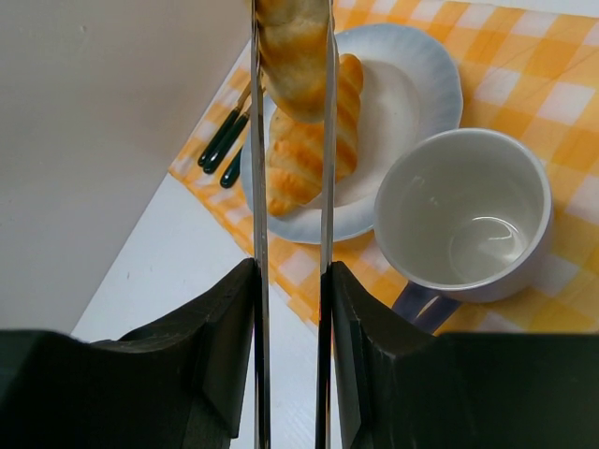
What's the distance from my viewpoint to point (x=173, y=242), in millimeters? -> 458 mm.
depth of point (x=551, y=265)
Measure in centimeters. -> 22.6 cm.
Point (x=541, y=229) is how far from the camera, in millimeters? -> 153 mm.
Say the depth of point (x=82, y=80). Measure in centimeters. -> 40.3 cm.
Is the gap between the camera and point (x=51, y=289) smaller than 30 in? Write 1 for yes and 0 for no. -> 1
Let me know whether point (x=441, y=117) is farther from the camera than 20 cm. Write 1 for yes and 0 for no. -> 1
